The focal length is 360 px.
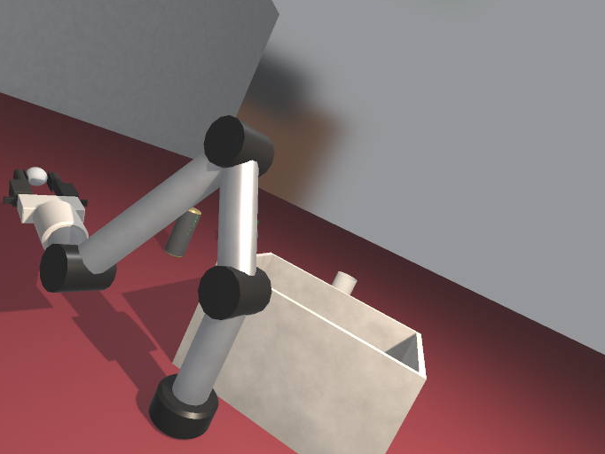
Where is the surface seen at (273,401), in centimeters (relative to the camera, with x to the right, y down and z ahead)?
(-3.8, 22.8, 46.7)

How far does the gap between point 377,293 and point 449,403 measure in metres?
0.867

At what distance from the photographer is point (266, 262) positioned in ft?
2.175

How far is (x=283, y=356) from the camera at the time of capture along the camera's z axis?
1.525ft

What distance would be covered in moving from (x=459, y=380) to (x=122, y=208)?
3.753ft

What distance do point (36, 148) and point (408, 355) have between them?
1572 millimetres

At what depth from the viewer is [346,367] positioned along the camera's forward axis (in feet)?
1.449

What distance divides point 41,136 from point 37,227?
1.541 meters

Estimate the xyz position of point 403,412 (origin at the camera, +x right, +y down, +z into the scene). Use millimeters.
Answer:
(117, 217, 422)

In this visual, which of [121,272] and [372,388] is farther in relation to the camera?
[121,272]

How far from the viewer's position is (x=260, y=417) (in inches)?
18.57

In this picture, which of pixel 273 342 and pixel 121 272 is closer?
pixel 273 342

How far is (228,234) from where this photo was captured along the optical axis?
0.392 metres

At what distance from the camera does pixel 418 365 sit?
0.453m

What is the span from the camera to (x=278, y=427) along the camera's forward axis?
465 mm

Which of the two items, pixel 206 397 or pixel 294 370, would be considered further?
pixel 294 370

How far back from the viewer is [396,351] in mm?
610
